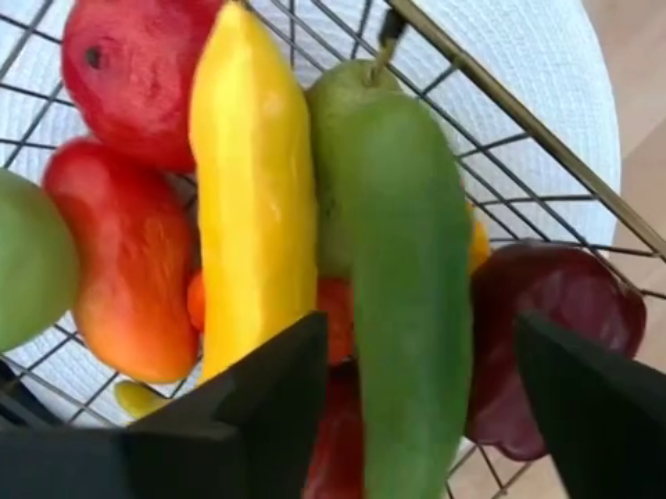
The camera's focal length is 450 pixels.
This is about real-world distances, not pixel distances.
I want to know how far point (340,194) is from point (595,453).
about 91 millimeters
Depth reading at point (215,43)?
about 130 millimeters
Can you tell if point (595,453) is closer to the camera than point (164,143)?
yes
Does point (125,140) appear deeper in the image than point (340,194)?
yes
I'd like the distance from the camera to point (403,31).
about 122 millimeters
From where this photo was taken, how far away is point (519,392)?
about 149 millimeters
